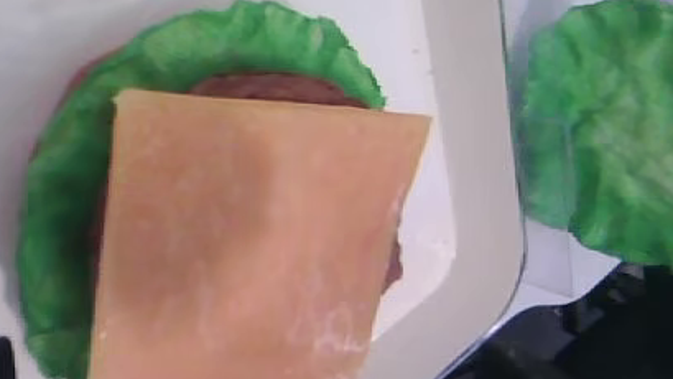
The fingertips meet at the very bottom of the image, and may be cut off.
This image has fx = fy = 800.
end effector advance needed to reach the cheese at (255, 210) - 6.3 centimetres
